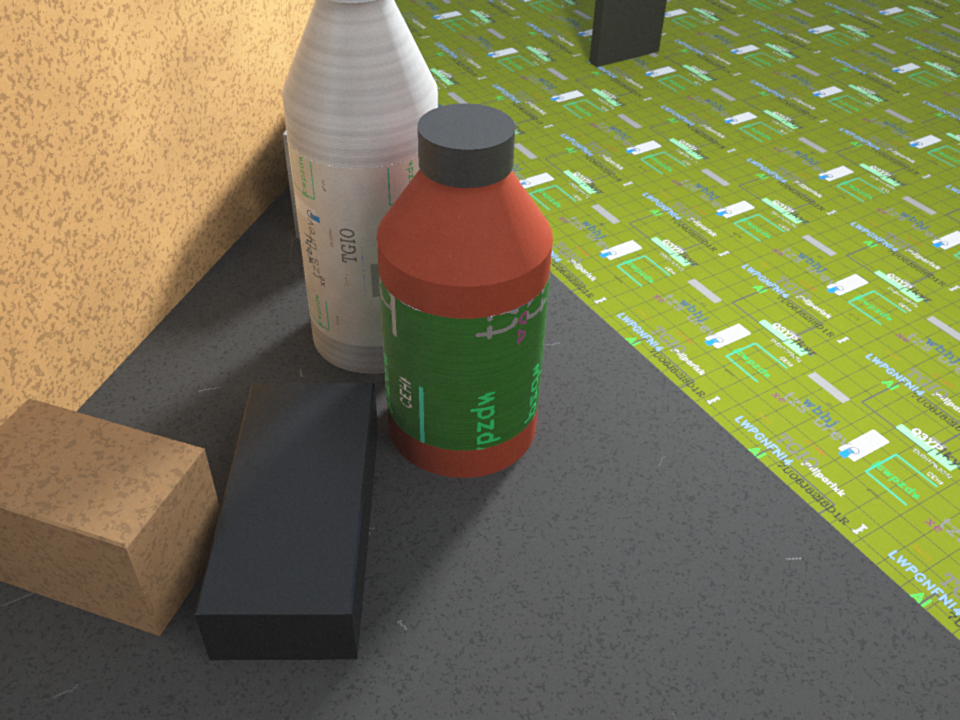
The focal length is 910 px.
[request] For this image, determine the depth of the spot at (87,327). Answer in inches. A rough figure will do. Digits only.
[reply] 14
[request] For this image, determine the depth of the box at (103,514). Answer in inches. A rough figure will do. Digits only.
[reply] 11
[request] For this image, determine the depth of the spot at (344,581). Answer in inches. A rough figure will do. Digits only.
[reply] 11
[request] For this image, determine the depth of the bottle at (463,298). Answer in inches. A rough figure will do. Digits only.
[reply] 11
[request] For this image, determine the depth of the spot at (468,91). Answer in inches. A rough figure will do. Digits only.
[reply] 80
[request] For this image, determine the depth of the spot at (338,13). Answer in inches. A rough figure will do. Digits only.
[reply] 12
